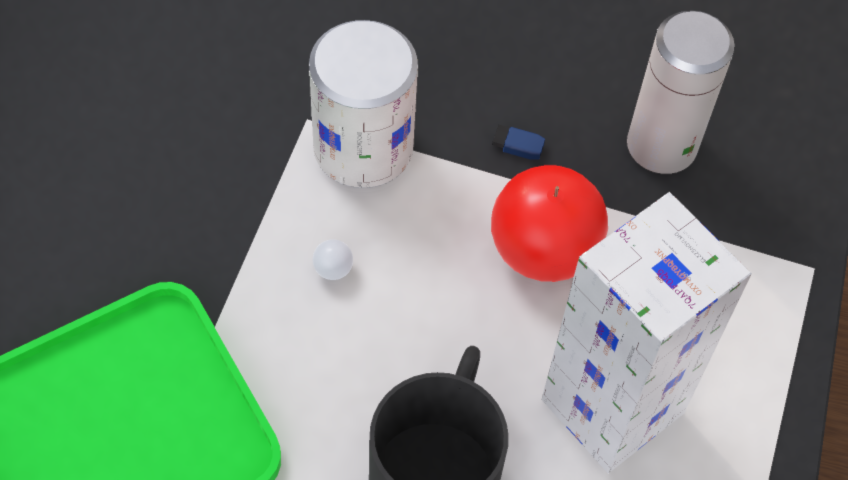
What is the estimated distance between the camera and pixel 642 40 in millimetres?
1162

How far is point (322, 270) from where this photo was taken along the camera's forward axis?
1027 mm

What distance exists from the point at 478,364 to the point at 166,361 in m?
0.213

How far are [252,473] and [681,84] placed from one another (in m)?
0.387

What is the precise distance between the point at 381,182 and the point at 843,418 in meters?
1.053

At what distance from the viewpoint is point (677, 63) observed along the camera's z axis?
988 millimetres

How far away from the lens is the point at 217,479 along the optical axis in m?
0.966

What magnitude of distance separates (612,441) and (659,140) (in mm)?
237

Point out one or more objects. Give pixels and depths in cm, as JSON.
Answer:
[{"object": "box", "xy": [640, 329], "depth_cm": 81.9}]

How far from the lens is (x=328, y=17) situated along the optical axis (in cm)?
116.2

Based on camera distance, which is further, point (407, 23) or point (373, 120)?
point (407, 23)

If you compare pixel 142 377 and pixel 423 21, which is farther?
pixel 423 21

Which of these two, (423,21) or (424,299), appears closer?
(424,299)

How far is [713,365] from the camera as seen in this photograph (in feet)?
3.357

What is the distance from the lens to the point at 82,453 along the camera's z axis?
97.1cm

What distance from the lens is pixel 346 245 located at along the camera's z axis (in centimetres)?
103.4

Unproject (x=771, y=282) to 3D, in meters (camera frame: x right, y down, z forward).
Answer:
(0.248, 0.030, 1.058)

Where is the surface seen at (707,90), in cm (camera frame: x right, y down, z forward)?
(19.3, -10.2, 100.7)
